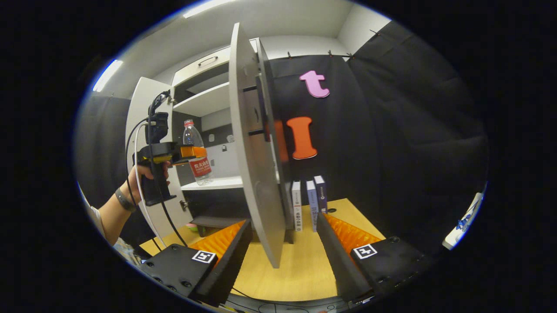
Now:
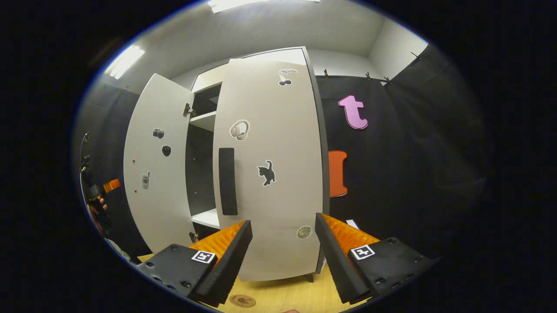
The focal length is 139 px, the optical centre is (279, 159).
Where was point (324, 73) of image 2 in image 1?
[288, 54]
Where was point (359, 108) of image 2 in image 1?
[320, 80]
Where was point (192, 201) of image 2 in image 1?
[181, 174]
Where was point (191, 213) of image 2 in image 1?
[180, 183]
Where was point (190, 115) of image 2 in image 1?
[173, 104]
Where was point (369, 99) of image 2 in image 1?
[331, 72]
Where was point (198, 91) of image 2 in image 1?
[177, 85]
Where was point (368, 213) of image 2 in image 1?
[339, 172]
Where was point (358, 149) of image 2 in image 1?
[322, 114]
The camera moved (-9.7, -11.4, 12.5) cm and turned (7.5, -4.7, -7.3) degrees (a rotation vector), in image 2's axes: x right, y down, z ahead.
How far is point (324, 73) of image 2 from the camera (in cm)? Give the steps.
Match in image 1: (288, 54)
Lens distortion: too large to triangulate
Depth ≈ 90.7 cm
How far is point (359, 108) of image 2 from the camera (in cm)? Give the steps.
Match in image 1: (320, 80)
Lens distortion: too large to triangulate
Depth ≈ 79.8 cm
